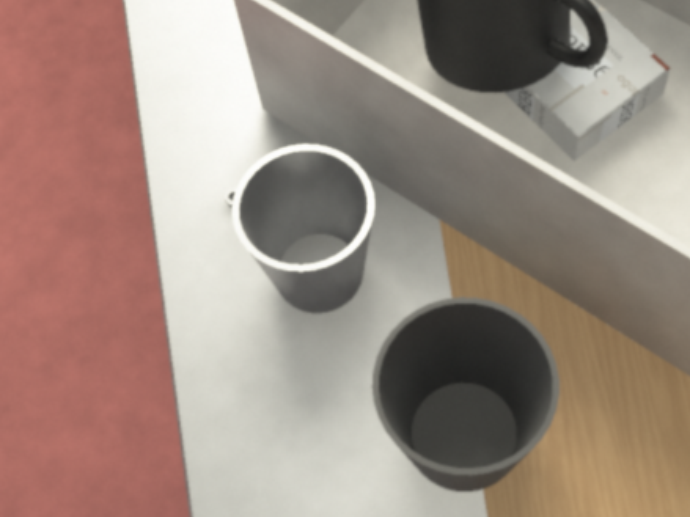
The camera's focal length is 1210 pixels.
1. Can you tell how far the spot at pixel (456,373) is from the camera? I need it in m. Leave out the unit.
0.637
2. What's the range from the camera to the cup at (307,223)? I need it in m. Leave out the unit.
0.682
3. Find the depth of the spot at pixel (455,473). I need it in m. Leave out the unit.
0.546
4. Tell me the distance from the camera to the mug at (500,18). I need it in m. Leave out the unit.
0.630
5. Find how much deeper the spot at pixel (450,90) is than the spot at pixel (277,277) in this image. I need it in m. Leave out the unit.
0.106
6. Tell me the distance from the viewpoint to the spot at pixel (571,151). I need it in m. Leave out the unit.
0.693
